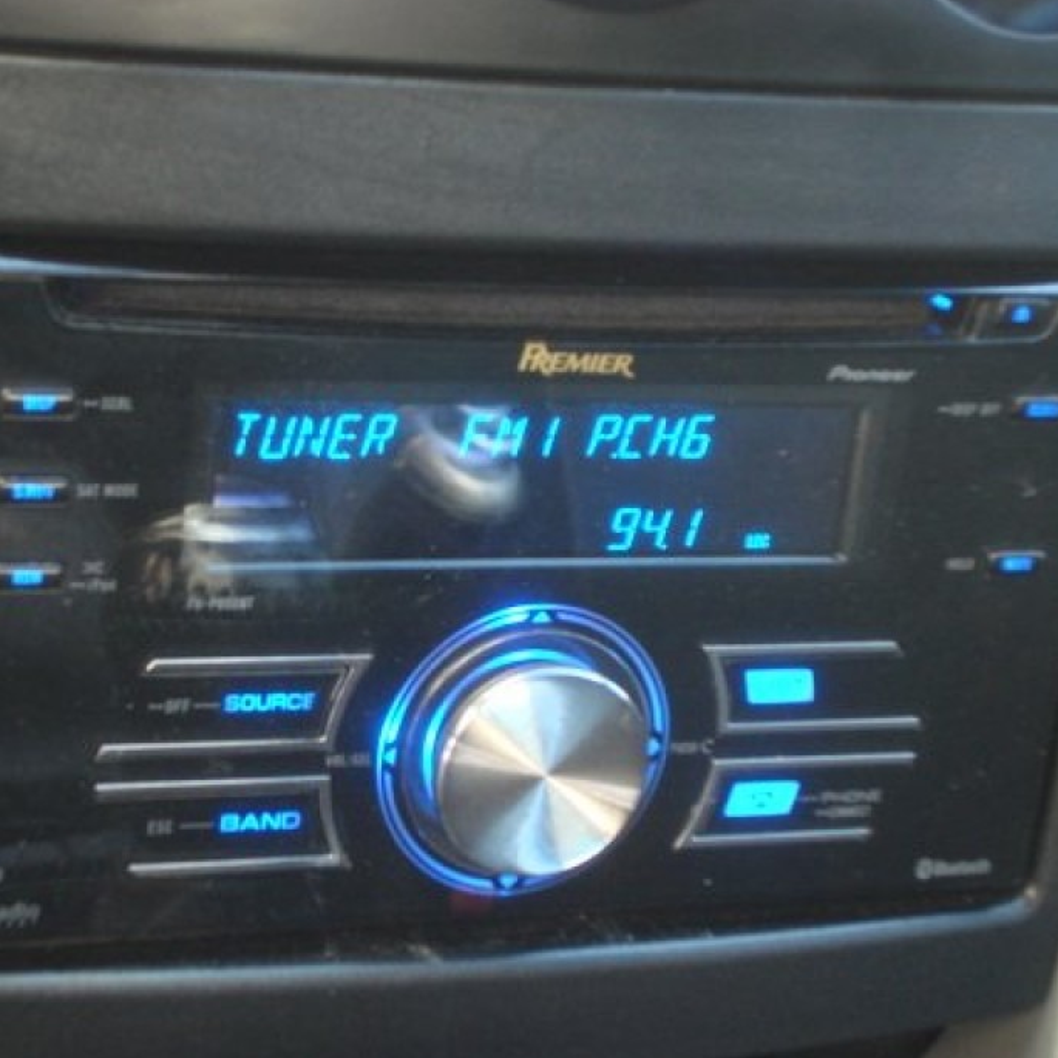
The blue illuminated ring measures 4 centimetres across.
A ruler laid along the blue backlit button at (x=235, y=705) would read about 4 centimetres.
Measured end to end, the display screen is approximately 9 centimetres.
